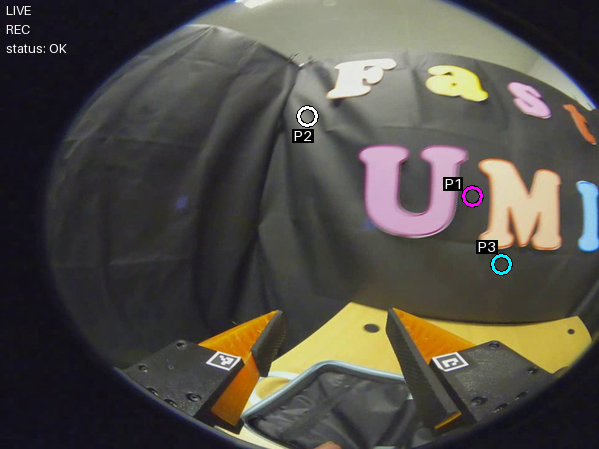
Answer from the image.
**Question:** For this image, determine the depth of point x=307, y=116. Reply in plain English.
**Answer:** 640 millimeters.

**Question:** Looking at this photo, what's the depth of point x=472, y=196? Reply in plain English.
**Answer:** Around 375 millimeters.

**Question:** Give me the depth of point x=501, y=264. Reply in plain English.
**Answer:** Looks like 332 millimeters.

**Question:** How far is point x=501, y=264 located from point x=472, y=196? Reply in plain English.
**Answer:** Looks like 247 millimeters.

